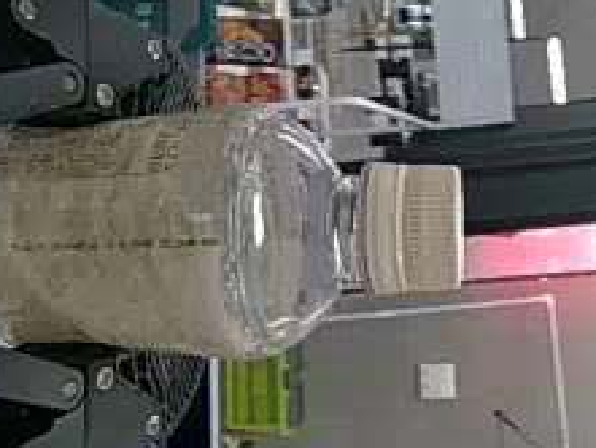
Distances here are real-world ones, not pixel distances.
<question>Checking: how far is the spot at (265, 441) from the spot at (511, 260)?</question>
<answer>Estimated: 3.8 feet.</answer>
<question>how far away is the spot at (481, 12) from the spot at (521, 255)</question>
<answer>3.2 feet or so.</answer>
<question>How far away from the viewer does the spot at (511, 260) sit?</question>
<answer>It's roughly 7.0 feet from the lens.</answer>
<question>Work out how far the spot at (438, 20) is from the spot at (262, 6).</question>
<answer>Straight line: 1.6 feet.</answer>
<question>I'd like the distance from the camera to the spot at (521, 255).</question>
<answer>Depth: 6.9 feet.</answer>
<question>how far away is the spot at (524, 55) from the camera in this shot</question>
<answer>The spot at (524, 55) sits about 19.5 feet away.</answer>
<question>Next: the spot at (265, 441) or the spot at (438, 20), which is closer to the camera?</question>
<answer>That would be the spot at (438, 20).</answer>
